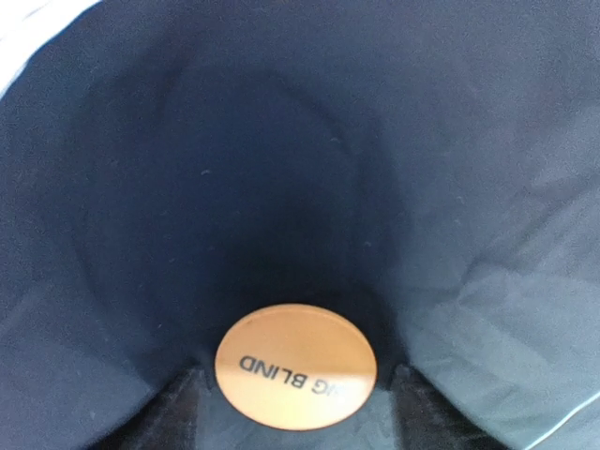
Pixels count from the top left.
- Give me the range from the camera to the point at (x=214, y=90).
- It's roughly 0.075 m from the lens.
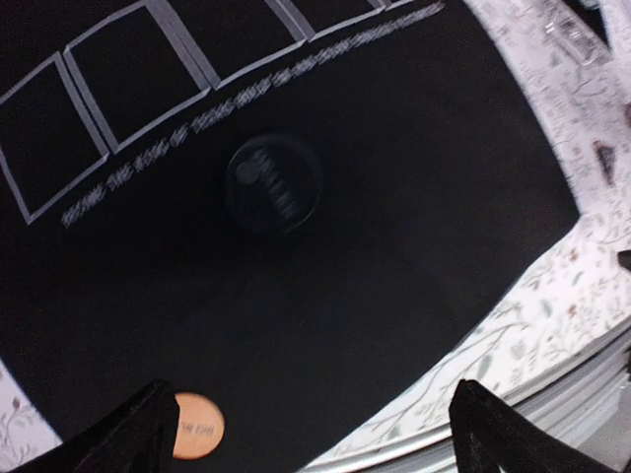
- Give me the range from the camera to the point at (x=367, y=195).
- It's roughly 0.223 m from the lens.
